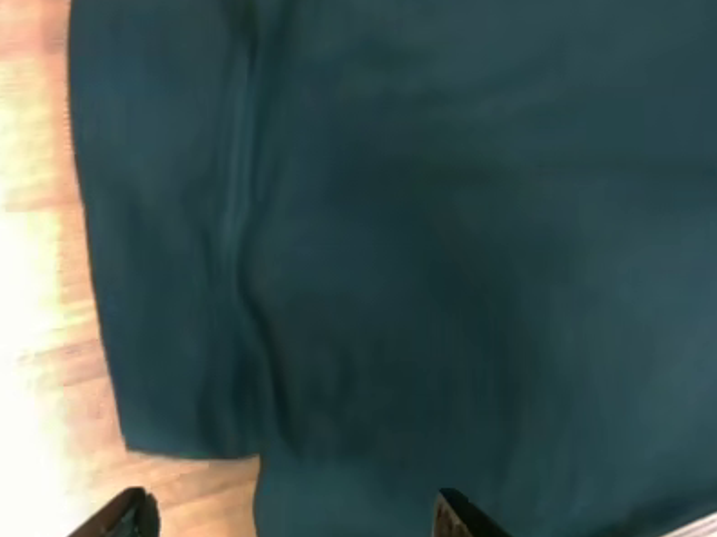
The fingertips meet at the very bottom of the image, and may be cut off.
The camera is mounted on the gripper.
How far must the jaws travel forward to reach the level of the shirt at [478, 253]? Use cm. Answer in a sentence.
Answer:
Moving straight along its axis, the tool tip reaches the level of the shirt at [478, 253] after 19.2 cm.
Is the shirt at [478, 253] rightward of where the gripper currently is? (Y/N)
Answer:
Y.
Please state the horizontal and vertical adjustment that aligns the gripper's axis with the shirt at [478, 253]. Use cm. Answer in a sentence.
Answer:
In the gripper frame, pointing the fingers straight at the shirt at [478, 253] calls for a shift of 8.6 cm right and 2.8 cm down.
